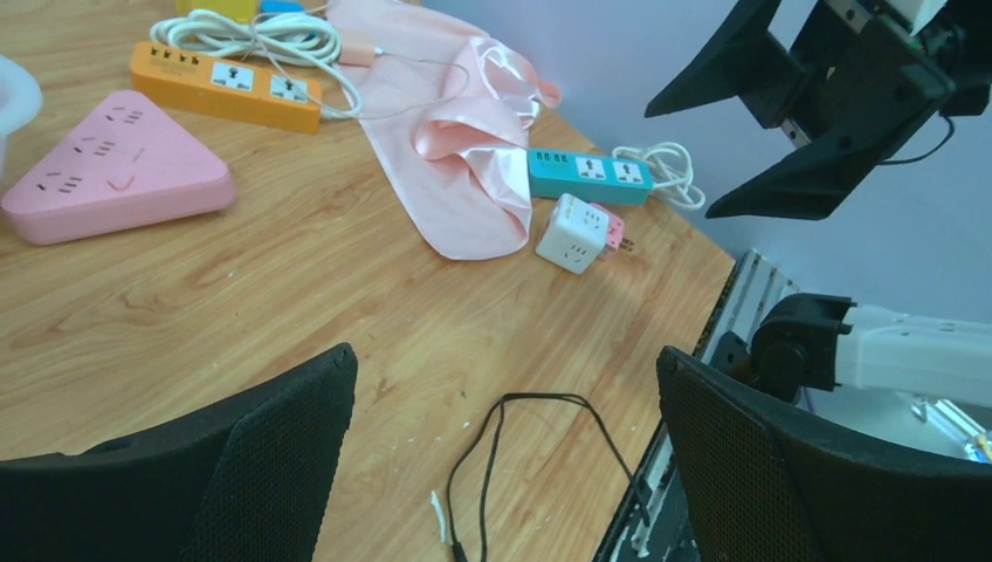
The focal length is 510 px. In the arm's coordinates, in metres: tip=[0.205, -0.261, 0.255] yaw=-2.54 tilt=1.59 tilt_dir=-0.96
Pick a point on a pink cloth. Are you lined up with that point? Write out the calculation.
Pink cloth: pixel (449, 145)
Where the gripper would land if lowered vertically: (359, 547)
Error right in the image: about 0.011 m
Error up in the image: about 0.400 m
Image right, in the arm's axes = (cos(yaw), sin(yaw)) = (cos(-2.54), sin(-2.54)) = (-0.824, -0.566)
Image up, in the arm's axes = (-sin(yaw), cos(yaw)) = (0.566, -0.824)
Move = error right * image right + error up * image up = 0.011 * (-0.824, -0.566) + 0.400 * (0.566, -0.824) = (0.217, -0.336) m
Goal = tip + move = (0.205, -0.261) + (0.217, -0.336) = (0.422, -0.597) m
Distance to move = sqrt(0.217^2 + (-0.336)^2) = 0.400 m
Lined up (within 0.02 m)? 0.400 >= 0.02, so no
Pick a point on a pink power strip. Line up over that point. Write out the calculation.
Pink power strip: pixel (129, 175)
Where the gripper would land if lowered vertically: (359, 547)
Error right in the image: about -0.217 m
Error up in the image: about 0.206 m
Image right, in the arm's axes = (cos(yaw), sin(yaw)) = (cos(-2.54), sin(-2.54)) = (-0.824, -0.566)
Image up, in the arm's axes = (-sin(yaw), cos(yaw)) = (0.566, -0.824)
Move = error right * image right + error up * image up = -0.217 * (-0.824, -0.566) + 0.206 * (0.566, -0.824) = (0.295, -0.047) m
Goal = tip + move = (0.205, -0.261) + (0.295, -0.047) = (0.500, -0.308) m
Distance to move = sqrt(0.295^2 + (-0.047)^2) = 0.299 m
Lined up to begin with (within 0.02 m)? 0.299 >= 0.02, so no
